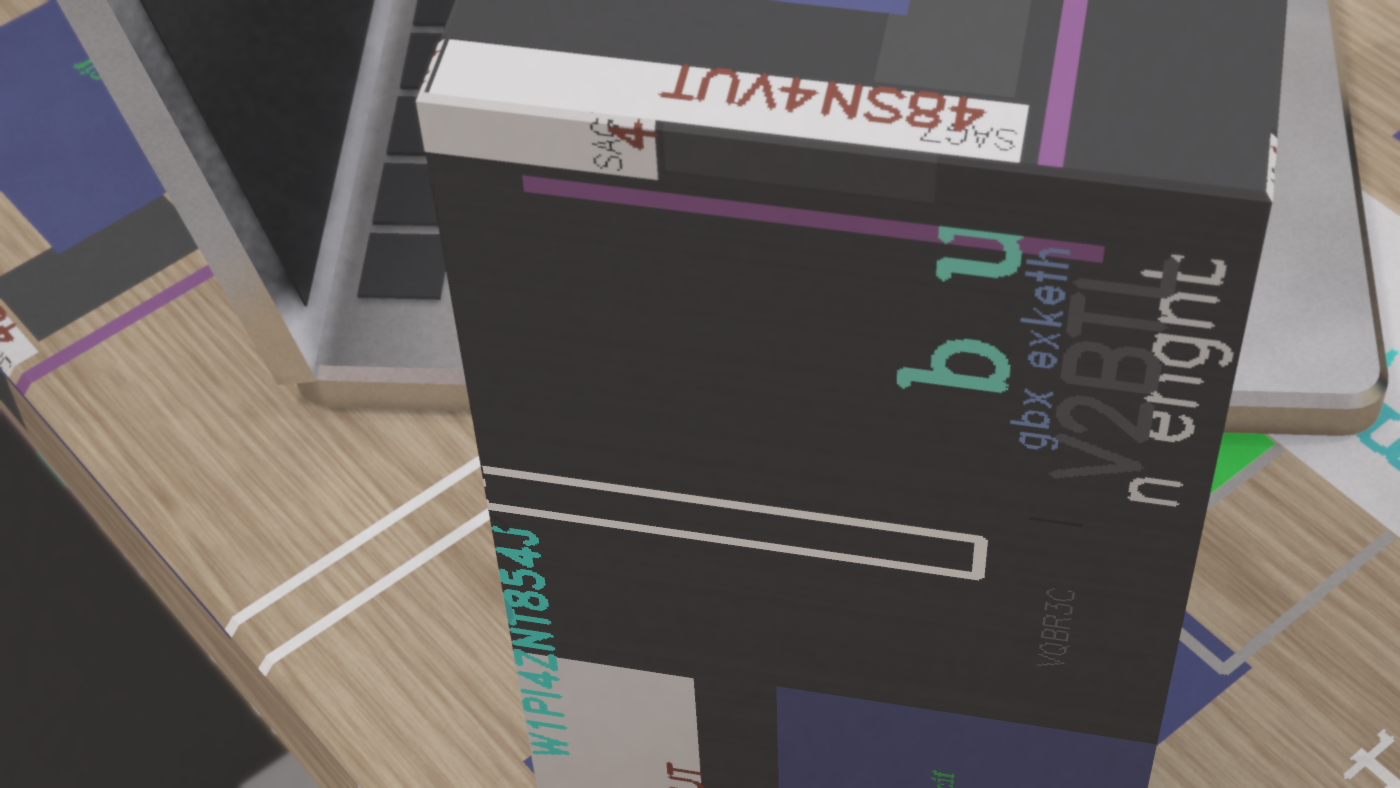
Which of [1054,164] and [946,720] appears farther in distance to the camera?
[946,720]

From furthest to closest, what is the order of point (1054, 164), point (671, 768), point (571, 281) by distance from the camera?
point (671, 768)
point (571, 281)
point (1054, 164)

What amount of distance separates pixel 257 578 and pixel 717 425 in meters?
0.150

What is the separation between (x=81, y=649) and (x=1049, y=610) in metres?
1.052

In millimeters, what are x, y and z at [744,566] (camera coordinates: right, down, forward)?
(6, 24, 340)

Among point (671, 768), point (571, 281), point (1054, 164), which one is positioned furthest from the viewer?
point (671, 768)

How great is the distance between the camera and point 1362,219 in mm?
468

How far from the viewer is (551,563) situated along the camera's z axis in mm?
349

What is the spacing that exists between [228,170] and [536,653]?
0.363 ft

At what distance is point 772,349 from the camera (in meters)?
0.301

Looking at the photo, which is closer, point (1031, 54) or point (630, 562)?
point (1031, 54)

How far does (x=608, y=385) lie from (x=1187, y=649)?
0.151 m

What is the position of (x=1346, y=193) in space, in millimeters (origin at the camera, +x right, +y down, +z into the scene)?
(126, -39, 471)

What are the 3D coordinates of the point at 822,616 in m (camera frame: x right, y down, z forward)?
(0.017, 0.032, 0.345)

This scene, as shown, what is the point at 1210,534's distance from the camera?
436 millimetres

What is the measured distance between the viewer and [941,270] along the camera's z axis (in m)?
0.284

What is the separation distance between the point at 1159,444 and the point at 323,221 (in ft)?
0.692

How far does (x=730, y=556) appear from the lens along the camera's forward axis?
1.110 feet

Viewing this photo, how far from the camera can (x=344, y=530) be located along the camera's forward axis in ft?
1.456

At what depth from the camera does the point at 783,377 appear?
0.305 m

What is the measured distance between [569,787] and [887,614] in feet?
0.270

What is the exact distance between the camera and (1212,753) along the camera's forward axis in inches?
16.06

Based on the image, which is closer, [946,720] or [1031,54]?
[1031,54]
